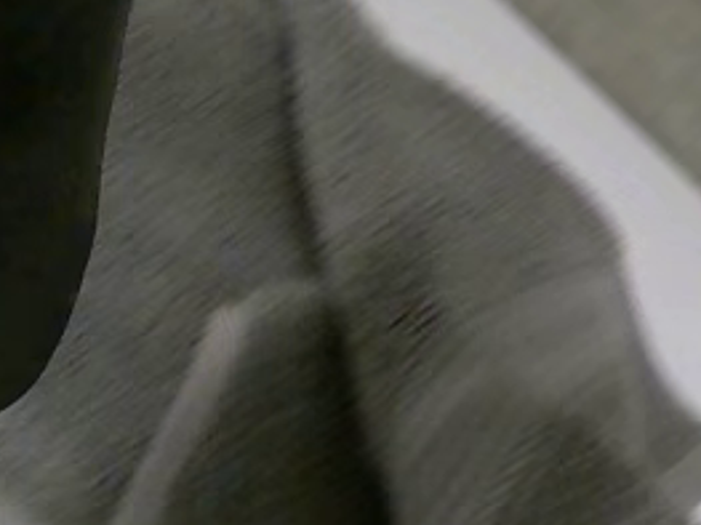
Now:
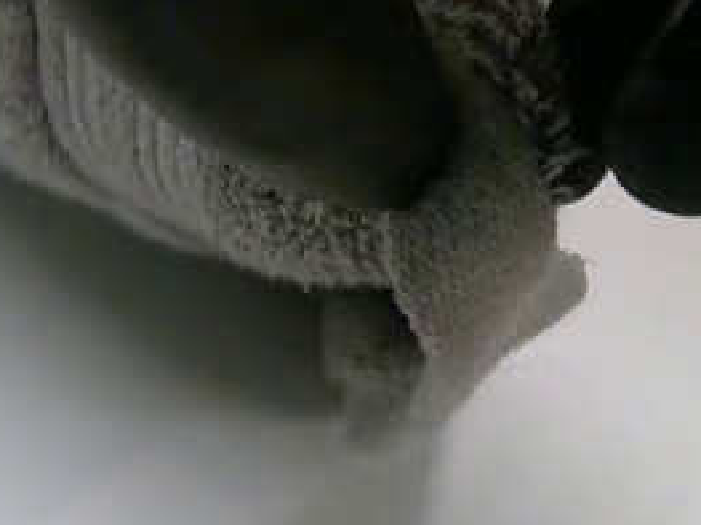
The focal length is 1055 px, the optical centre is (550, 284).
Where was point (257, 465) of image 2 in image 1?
out of view
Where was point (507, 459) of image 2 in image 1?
out of view
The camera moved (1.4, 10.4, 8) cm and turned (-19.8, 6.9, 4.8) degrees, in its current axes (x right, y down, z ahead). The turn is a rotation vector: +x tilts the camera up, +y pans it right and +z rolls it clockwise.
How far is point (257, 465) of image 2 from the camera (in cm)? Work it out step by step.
Match in image 1: out of view, so can't triangulate
Depth by eye: about 28.4 cm
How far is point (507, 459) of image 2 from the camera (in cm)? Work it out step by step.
Match in image 1: out of view, so can't triangulate
Depth by eye: about 34.1 cm
